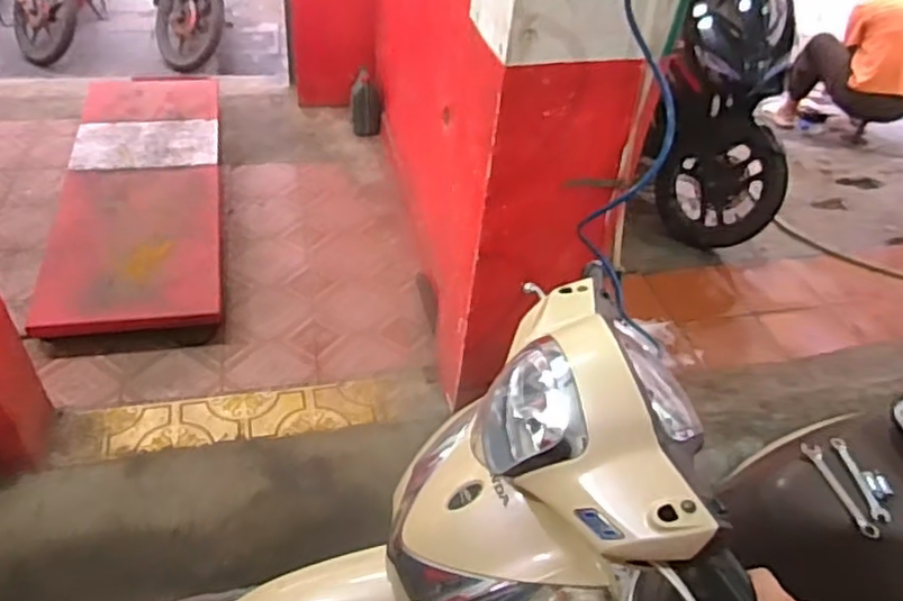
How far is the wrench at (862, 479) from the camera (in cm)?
108.7
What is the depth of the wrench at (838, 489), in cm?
107.5
